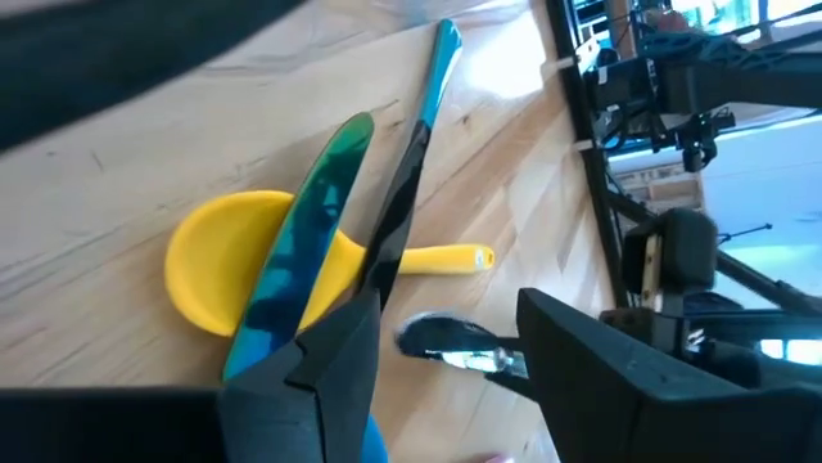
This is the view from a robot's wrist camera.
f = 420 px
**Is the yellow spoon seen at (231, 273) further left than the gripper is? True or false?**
true

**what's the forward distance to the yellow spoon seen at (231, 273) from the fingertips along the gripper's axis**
0.6cm

